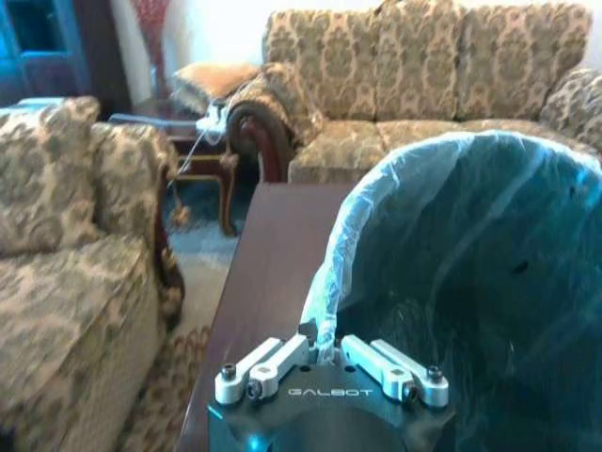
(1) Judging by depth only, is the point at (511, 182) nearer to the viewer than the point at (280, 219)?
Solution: Yes.
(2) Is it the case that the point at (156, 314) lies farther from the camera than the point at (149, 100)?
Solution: No.
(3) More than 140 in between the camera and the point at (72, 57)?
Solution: No.
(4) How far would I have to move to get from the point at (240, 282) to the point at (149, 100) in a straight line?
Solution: Roughly 74.3 in.
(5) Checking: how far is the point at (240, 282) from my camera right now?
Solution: Roughly 29.7 in.
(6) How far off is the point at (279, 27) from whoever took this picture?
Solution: Roughly 75.2 in.
